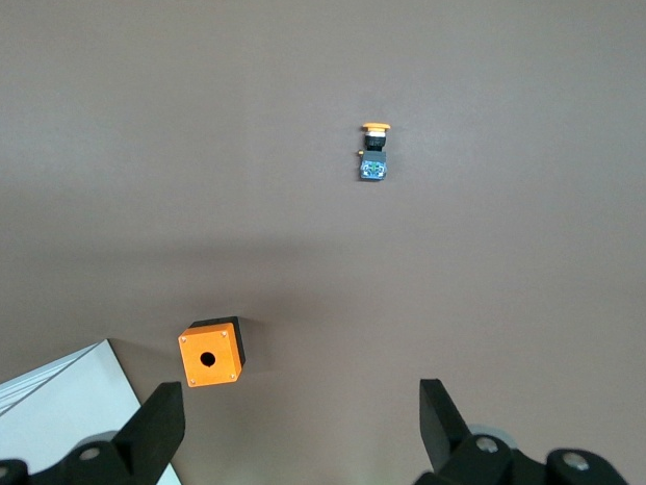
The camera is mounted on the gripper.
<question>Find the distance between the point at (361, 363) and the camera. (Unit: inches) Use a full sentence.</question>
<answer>Along the camera's viewing axis, the point at (361, 363) is 24.8 in out.</answer>
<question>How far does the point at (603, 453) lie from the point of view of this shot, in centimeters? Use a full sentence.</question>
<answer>In this image, the depth of the point at (603, 453) is roughly 64.3 cm.</answer>
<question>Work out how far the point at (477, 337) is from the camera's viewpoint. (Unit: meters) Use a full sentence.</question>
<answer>In camera coordinates, the point at (477, 337) has a depth of 0.619 m.</answer>
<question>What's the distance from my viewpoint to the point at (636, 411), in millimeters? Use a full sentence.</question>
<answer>From the lens, the point at (636, 411) is about 630 mm away.</answer>
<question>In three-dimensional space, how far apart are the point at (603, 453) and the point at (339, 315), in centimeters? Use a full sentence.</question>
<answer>The straight-line distance between the point at (603, 453) and the point at (339, 315) is 48.8 cm.</answer>
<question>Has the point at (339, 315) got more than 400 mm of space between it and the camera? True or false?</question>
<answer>True.</answer>
